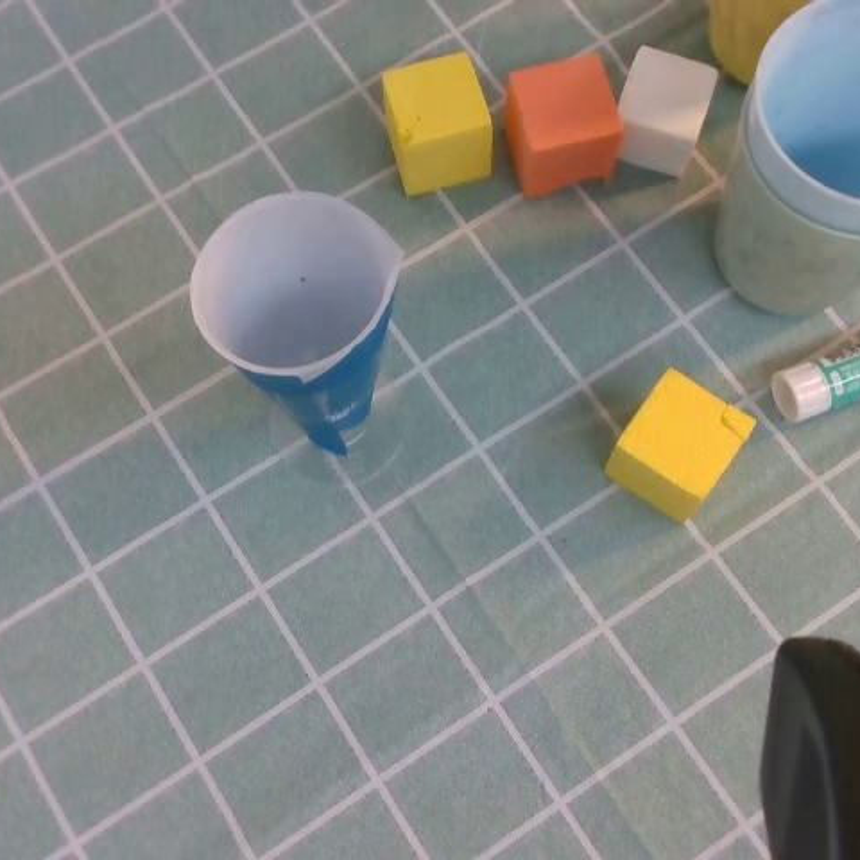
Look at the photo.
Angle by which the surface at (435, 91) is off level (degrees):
1
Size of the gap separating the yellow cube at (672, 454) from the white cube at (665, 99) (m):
0.096
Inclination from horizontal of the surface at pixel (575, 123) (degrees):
1
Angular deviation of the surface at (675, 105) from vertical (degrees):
89
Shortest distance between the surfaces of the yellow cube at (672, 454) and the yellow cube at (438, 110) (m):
0.113
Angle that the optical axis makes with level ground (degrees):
72
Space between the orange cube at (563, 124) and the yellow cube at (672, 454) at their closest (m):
0.092
